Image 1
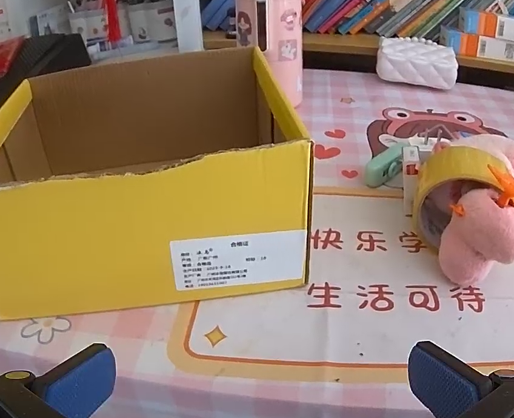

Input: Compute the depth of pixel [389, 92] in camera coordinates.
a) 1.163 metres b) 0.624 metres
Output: b) 0.624 metres
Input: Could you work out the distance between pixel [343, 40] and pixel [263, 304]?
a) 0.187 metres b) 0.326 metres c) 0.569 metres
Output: c) 0.569 metres
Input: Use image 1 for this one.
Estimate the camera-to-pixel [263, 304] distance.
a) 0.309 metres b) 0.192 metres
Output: a) 0.309 metres
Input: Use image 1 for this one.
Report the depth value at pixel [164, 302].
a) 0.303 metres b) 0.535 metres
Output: a) 0.303 metres
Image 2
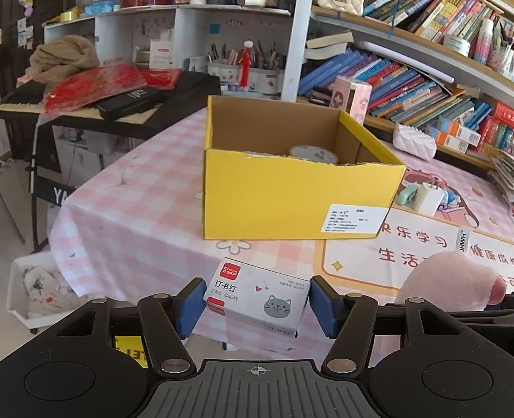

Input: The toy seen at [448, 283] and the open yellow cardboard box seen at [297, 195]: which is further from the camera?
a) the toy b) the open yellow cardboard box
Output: b) the open yellow cardboard box
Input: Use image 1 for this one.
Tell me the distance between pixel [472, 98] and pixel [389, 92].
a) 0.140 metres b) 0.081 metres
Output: a) 0.140 metres
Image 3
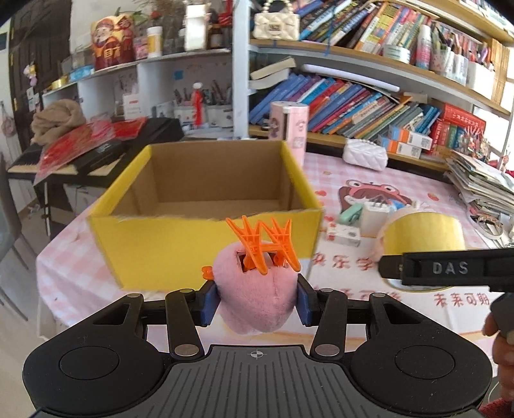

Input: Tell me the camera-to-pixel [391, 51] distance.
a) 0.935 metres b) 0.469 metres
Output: b) 0.469 metres
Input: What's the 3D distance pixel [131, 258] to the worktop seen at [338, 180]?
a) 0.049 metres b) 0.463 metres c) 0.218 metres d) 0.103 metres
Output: b) 0.463 metres
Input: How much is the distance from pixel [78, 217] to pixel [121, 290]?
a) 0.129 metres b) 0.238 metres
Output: b) 0.238 metres
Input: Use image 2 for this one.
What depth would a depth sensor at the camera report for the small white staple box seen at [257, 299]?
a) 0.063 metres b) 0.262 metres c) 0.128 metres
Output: c) 0.128 metres
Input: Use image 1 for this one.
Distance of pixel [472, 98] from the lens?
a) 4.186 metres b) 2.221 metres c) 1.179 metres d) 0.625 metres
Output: d) 0.625 metres
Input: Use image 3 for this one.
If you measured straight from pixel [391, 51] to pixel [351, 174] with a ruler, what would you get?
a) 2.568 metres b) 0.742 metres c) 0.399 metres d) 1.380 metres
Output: c) 0.399 metres
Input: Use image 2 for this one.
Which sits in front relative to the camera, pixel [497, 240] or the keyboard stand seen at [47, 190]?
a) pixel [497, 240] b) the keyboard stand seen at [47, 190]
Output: a) pixel [497, 240]
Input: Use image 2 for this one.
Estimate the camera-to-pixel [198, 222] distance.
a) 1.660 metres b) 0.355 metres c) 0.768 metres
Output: b) 0.355 metres
